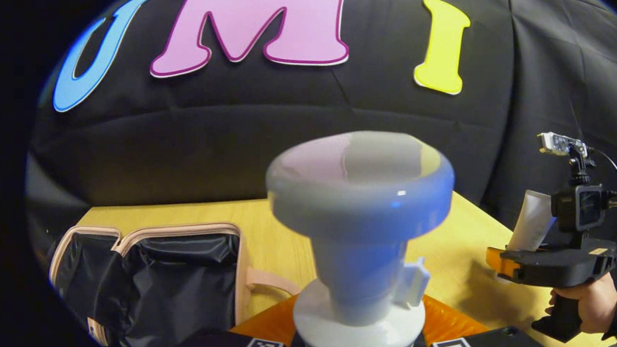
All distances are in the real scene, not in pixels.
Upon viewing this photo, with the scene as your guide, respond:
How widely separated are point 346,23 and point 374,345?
47.0 centimetres

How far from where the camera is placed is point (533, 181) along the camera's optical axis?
0.439m

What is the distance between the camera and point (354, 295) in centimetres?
5.7

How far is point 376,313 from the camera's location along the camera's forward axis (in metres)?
0.061

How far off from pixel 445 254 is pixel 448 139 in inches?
13.39

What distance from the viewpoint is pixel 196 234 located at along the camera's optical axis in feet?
1.020

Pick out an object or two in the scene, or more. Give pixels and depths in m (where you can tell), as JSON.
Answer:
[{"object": "white tube", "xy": [530, 222], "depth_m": 0.165}, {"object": "suitcase", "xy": [151, 284]}, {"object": "white pump bottle", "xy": [360, 239], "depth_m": 0.043}]

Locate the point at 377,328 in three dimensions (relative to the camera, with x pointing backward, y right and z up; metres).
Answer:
(-0.062, 0.022, -0.066)

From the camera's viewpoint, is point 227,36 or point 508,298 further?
point 227,36

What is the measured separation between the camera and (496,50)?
1.208 ft

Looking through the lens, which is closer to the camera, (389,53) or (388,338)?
(388,338)

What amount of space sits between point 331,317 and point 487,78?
676mm

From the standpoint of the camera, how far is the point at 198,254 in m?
0.295

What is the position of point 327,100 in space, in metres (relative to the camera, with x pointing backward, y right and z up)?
(-0.401, 0.031, 0.156)

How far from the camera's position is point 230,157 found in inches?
17.21

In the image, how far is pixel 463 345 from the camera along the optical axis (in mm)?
44

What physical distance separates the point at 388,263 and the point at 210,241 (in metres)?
0.322

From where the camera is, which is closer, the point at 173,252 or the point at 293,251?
the point at 173,252
